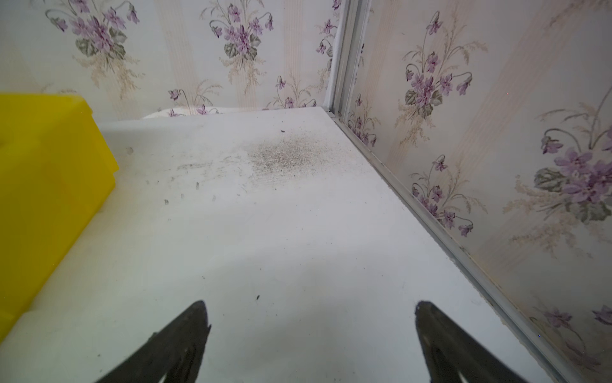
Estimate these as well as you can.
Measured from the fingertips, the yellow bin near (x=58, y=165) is 243 mm away.
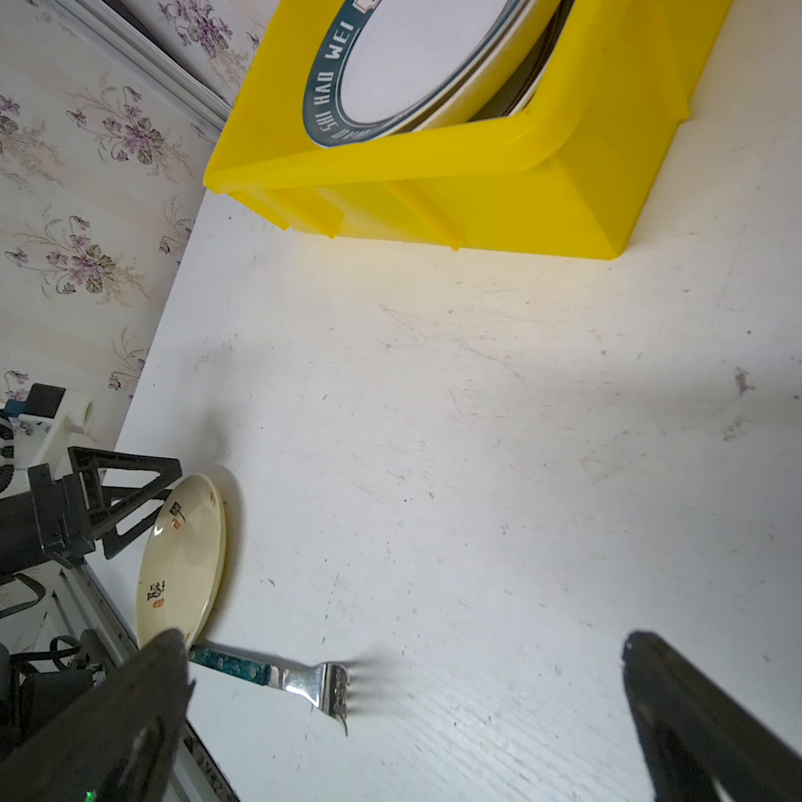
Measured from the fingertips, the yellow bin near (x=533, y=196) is 167 mm away.
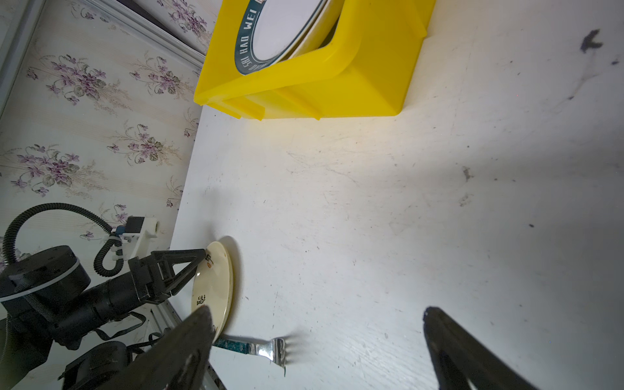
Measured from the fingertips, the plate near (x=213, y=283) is 354 mm away.
